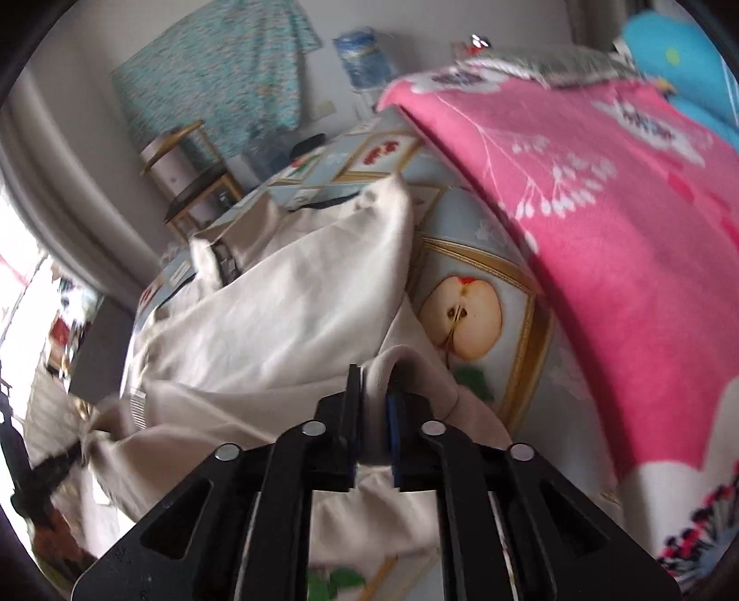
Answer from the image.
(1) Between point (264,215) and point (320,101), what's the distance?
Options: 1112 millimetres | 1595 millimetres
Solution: 1595 millimetres
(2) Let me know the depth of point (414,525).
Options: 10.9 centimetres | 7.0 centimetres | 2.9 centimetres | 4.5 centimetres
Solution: 10.9 centimetres
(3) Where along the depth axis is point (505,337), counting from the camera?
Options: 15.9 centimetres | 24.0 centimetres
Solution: 15.9 centimetres
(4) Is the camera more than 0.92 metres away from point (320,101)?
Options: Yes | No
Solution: Yes
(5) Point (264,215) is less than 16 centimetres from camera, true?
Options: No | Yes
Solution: No
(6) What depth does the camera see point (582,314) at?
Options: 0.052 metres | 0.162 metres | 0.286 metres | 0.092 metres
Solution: 0.162 metres
